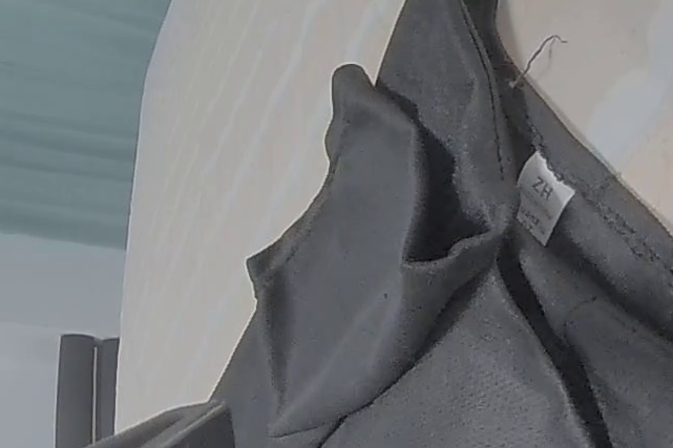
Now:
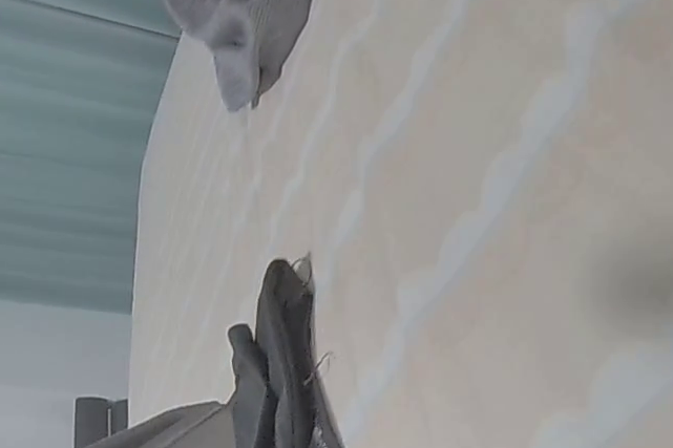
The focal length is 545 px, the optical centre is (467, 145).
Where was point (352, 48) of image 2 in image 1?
out of view
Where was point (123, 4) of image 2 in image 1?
out of view
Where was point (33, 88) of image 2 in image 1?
out of view
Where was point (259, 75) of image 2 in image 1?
out of view
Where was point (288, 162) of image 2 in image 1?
out of view
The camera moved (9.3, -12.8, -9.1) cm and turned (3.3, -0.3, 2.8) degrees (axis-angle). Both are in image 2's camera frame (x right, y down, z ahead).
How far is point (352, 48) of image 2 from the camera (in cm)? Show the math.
Same point in image 1: out of view, so can't triangulate
Depth by eye ≈ 29.6 cm
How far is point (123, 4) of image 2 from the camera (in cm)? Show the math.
Same point in image 1: out of view, so can't triangulate
Depth by eye ≈ 150.4 cm
